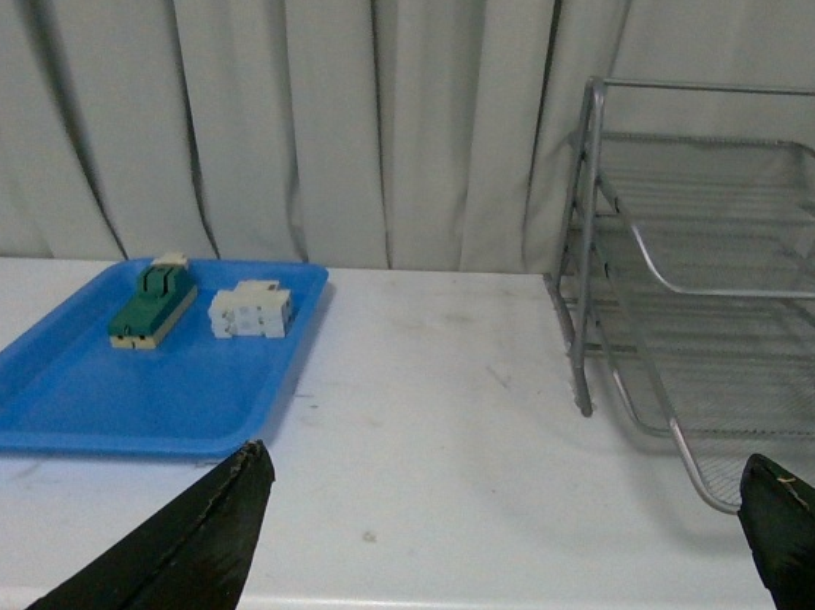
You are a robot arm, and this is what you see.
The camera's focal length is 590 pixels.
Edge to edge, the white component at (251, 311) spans 9 cm.
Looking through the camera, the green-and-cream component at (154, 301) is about 64 cm away.
